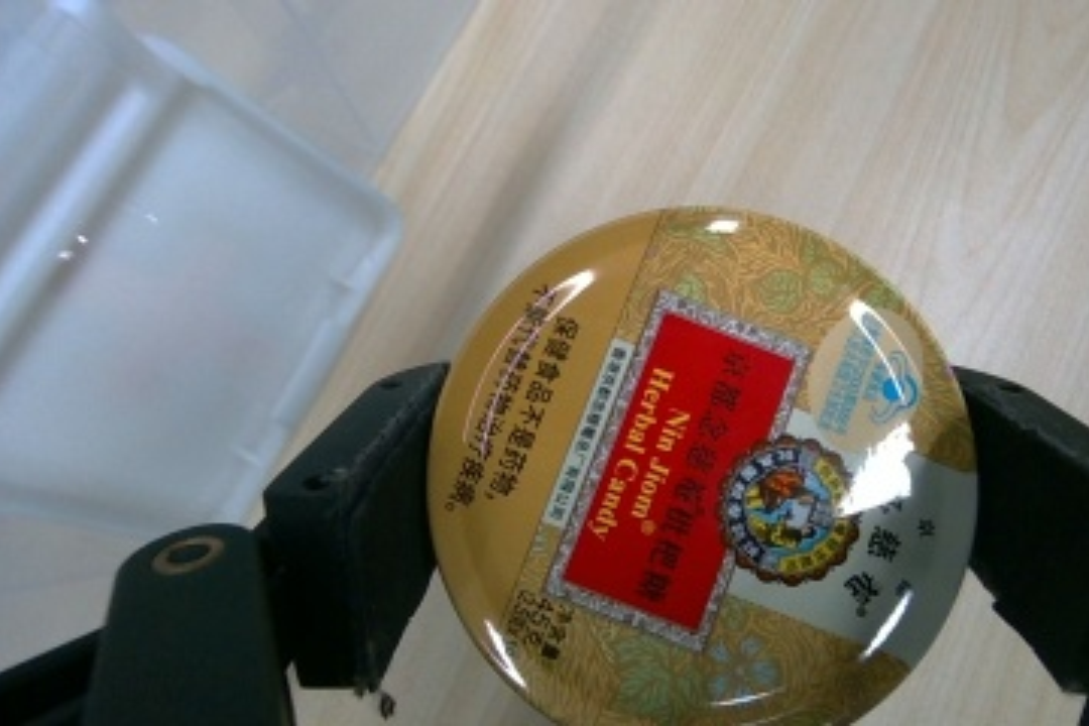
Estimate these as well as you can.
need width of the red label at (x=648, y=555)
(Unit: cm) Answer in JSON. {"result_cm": 1.4}
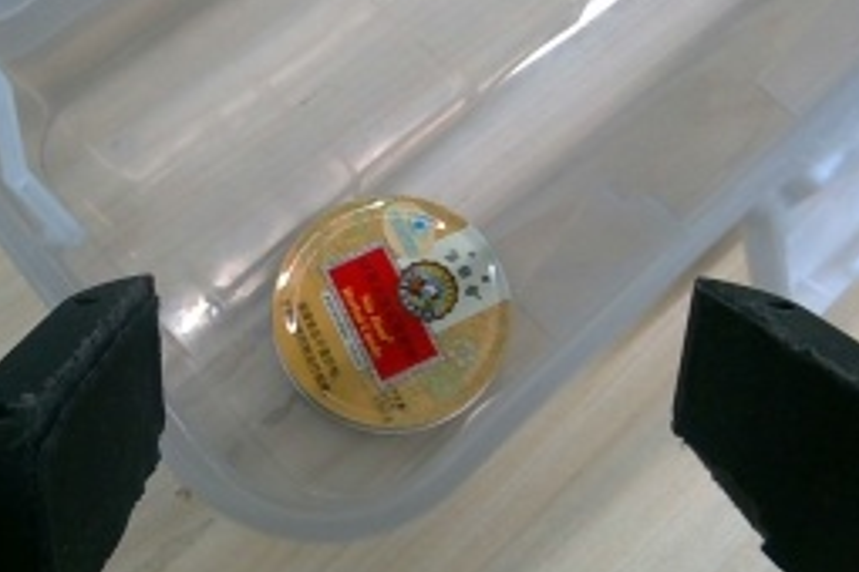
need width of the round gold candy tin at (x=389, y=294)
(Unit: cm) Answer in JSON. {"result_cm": 6.8}
